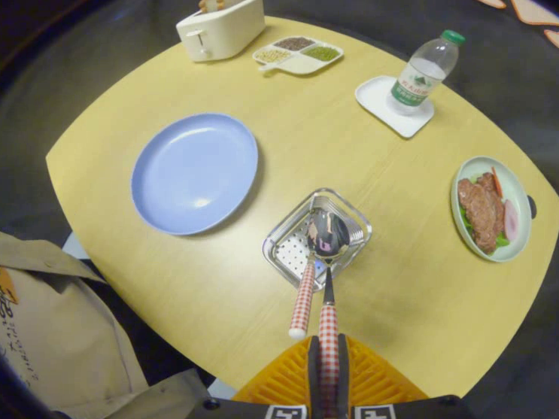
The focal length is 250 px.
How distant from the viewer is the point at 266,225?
35.0 cm

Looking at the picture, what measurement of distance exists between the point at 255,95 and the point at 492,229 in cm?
48.2

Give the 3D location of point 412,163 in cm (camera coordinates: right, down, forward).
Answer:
(20.9, -9.3, 35.3)

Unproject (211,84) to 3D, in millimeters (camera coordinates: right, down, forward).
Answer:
(-153, -293, 428)

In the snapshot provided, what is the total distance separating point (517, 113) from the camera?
31.5 cm

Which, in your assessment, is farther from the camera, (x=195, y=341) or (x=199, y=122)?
(x=199, y=122)

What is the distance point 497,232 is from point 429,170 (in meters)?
0.168

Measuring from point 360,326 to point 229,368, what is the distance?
8.51 inches

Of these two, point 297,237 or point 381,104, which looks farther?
point 381,104

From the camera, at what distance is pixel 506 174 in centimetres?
30.9

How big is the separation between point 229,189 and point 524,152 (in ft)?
2.190

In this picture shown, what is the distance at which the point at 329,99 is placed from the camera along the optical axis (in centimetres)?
39.2

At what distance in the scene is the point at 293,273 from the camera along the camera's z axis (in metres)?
0.304

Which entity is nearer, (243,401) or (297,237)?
(243,401)

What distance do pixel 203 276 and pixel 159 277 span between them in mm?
81

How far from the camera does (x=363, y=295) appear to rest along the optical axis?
0.312 meters

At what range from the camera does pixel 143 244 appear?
361 mm

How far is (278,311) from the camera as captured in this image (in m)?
0.314

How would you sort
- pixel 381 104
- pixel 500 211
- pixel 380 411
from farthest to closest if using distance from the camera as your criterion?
pixel 381 104 → pixel 500 211 → pixel 380 411

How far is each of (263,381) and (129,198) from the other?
1.385 feet

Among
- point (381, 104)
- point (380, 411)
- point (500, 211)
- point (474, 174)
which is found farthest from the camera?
point (381, 104)

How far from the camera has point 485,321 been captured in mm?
270

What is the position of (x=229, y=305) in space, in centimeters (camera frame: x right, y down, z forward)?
(-7.6, 15.1, 32.2)
